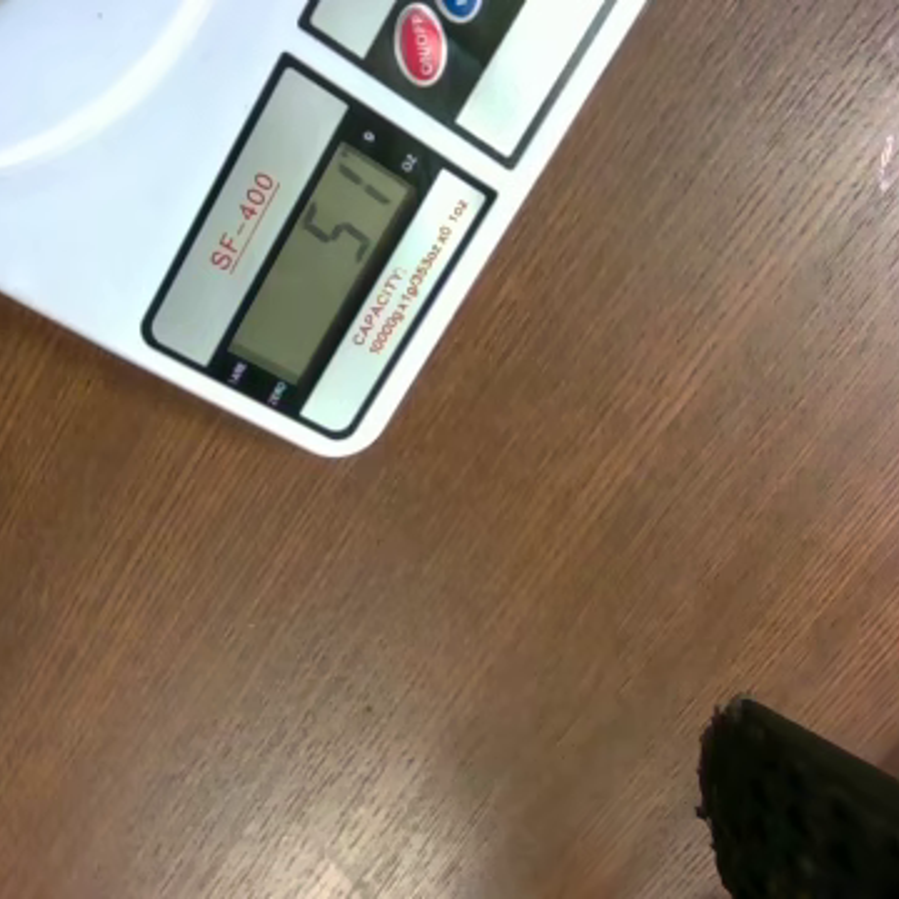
> Up or down, and how much, to bring the fingers in line with the display at (345, 221) in the wrist camera picture?
1. up 3.9 centimetres
2. down 3.9 centimetres
1. up 3.9 centimetres
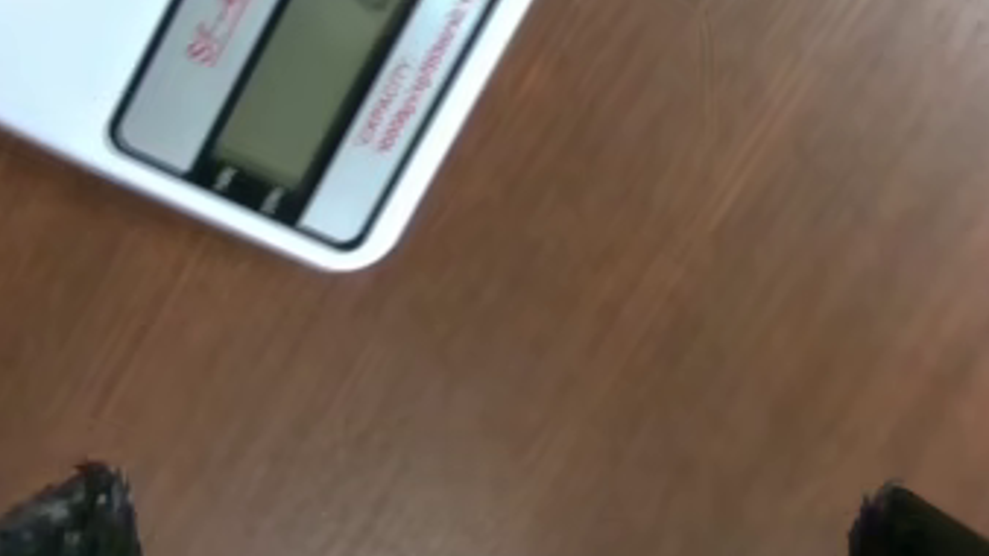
> Up or down, and how much, to bring the fingers in line with the display at (343, 7) in the wrist camera picture?
1. up 2.3 centimetres
2. down 2.3 centimetres
1. up 2.3 centimetres
